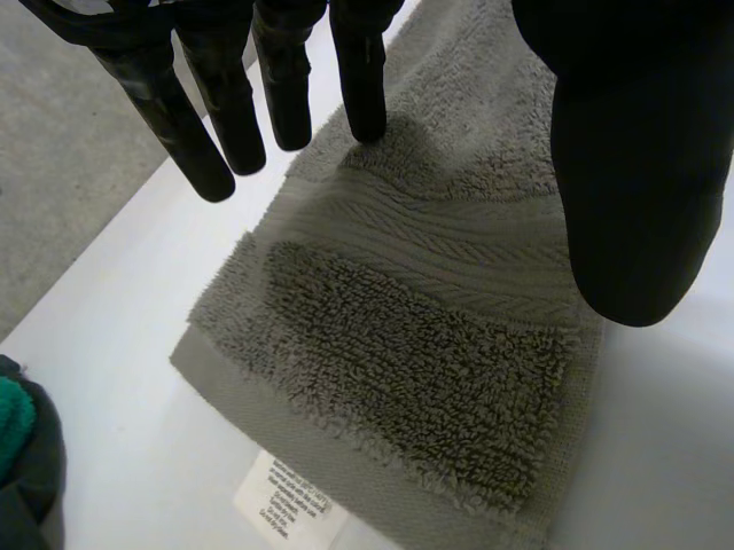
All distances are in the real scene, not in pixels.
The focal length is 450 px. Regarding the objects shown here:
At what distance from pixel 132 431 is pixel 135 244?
0.25 metres

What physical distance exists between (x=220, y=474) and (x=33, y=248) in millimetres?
480

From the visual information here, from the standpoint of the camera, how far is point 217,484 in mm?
176

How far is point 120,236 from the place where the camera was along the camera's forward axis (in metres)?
0.48

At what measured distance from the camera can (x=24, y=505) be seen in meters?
0.20

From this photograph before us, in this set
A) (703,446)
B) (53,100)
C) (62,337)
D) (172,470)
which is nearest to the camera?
(703,446)

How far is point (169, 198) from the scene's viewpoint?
45.1 cm

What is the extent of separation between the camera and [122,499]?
0.663ft

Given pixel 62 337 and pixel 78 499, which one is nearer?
pixel 78 499

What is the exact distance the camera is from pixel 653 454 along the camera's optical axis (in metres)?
0.12

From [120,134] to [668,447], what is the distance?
1.976 ft

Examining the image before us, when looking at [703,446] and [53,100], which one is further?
[53,100]

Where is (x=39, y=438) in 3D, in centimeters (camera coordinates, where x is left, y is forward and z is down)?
(19.3, 26.2, 9.4)

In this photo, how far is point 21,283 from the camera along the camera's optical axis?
0.51 metres

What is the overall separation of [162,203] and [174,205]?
0.04m

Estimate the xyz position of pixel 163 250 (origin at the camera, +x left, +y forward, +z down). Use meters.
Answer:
(0.170, 0.374, -0.024)

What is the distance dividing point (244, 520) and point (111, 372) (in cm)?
17.4

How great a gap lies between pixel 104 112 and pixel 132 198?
0.10 meters

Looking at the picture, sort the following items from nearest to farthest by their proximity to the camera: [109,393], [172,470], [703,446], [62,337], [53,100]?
[703,446] → [172,470] → [109,393] → [62,337] → [53,100]

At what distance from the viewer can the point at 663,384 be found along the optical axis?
12.6 centimetres

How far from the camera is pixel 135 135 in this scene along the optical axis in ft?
1.79

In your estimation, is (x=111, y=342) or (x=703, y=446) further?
(x=111, y=342)

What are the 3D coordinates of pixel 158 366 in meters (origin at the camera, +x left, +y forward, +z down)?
(0.119, 0.255, 0.050)
